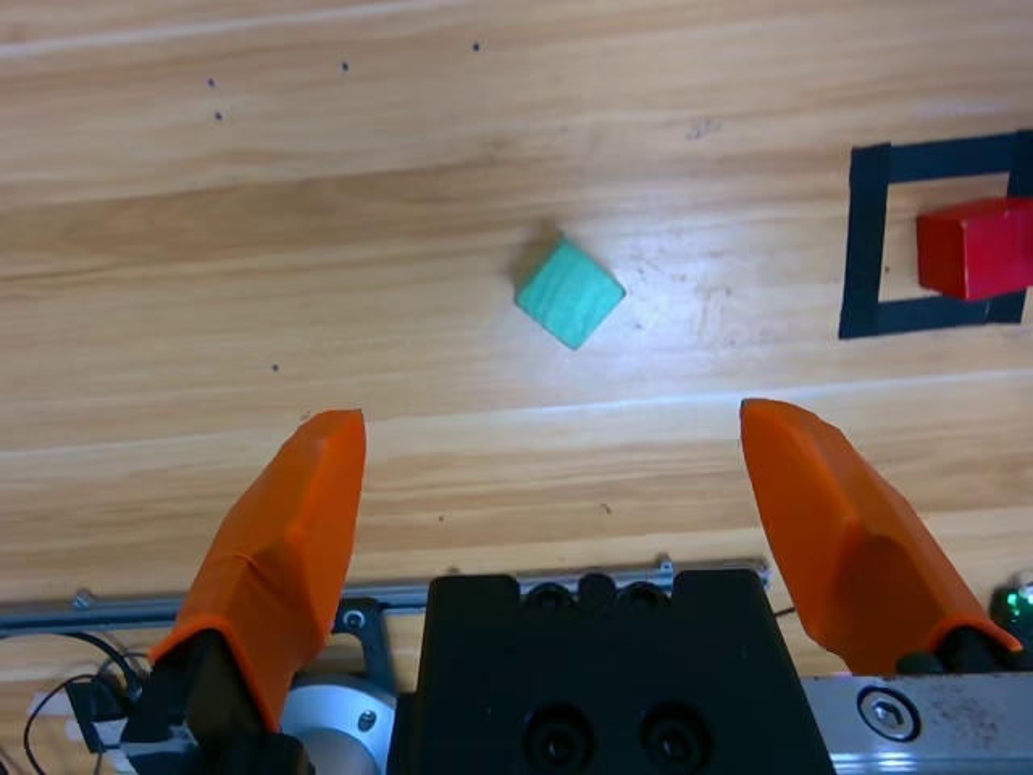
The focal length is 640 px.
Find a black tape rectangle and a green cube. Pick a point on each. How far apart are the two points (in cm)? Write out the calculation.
Black tape rectangle: pixel (864, 241), depth ≈ 34.1 cm
Green cube: pixel (567, 293), depth ≈ 31.4 cm
Difference in the image plane ≈ 16.7 cm
Depth difference = 34.1 − 31.4 = 2.7 cm
Total distance = √(difference in the image plane² + depth difference²) = √(16.7² + 2.7²) = 16.9 cm
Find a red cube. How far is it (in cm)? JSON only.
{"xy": [977, 247], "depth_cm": 30.2}
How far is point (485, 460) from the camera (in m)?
0.388
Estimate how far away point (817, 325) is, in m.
0.357
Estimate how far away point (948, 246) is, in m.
0.314
